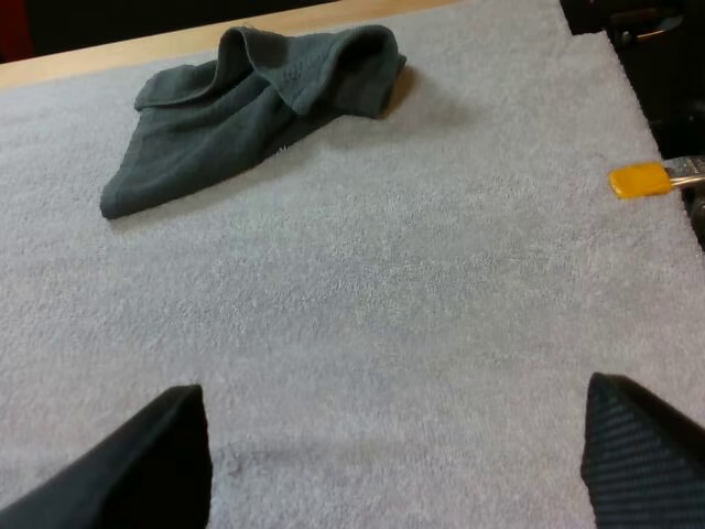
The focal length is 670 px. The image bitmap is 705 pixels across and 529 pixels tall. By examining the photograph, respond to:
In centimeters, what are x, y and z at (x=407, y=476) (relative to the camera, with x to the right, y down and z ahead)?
(2.4, 10.4, 34.6)

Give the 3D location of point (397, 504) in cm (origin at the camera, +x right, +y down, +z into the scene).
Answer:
(1.8, 11.5, 33.8)

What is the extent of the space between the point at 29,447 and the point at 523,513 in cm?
29.0

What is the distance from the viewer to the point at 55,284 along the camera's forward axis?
50.1cm

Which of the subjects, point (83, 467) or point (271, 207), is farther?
point (271, 207)

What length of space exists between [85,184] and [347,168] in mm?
232

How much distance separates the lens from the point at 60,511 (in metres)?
0.072

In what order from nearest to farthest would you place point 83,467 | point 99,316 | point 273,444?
point 83,467
point 273,444
point 99,316

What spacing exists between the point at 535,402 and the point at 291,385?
14.0 centimetres

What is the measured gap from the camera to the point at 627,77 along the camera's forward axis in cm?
52.4

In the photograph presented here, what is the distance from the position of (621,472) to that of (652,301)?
12.42 inches

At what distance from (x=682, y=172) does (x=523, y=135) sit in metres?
0.113

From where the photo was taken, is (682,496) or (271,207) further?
(271,207)

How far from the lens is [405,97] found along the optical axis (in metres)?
0.564

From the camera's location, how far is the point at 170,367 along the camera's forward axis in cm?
42.6

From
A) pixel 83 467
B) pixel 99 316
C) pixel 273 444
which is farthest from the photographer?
pixel 99 316

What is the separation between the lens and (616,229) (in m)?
0.426

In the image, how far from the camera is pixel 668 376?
13.92 inches

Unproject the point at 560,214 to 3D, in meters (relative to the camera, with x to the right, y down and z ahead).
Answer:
(0.132, -0.040, 0.444)

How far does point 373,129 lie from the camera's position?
0.544 m

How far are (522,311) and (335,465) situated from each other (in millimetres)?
142

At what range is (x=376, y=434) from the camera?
0.365 metres

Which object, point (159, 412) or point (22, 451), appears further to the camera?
point (22, 451)
